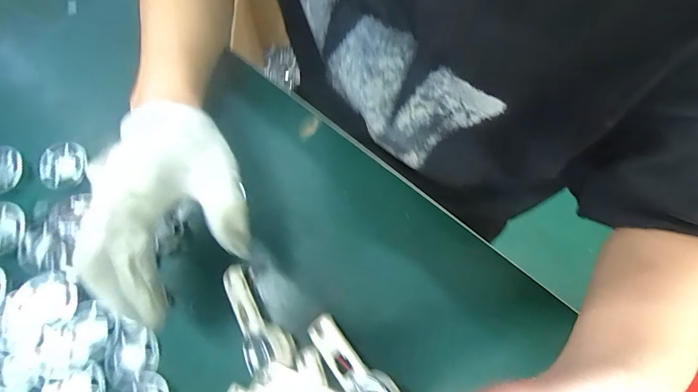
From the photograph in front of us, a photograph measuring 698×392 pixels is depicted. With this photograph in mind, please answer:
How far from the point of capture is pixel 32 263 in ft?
0.990

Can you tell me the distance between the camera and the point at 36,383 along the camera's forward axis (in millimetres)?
269

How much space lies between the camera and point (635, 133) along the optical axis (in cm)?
20.2

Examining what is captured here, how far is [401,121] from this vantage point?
1.064 ft

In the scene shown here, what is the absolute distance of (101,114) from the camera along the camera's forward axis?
0.592m

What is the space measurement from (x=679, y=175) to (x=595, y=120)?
0.206ft

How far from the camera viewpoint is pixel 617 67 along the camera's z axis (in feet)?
0.587

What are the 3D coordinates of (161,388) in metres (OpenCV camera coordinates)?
(-0.147, 0.151, 0.274)

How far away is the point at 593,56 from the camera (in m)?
0.183

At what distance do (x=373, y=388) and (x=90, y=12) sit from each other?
2.376 feet

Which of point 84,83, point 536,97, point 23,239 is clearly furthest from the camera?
point 84,83

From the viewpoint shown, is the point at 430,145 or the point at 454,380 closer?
the point at 454,380

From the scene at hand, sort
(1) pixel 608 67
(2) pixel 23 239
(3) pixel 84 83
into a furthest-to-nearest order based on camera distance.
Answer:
(3) pixel 84 83, (2) pixel 23 239, (1) pixel 608 67

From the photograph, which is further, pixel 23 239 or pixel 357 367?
pixel 23 239

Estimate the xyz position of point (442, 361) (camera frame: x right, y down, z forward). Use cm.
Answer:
(8.1, 14.2, 29.6)

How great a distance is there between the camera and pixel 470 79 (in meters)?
0.259

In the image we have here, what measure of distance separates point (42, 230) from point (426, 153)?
361mm

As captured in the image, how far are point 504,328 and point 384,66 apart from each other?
250mm

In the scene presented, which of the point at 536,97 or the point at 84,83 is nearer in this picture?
the point at 536,97

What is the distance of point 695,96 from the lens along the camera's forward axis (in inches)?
6.61

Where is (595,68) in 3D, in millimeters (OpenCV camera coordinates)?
(134, -69, 187)

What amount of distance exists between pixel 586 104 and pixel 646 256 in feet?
0.399

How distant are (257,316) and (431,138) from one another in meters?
0.225
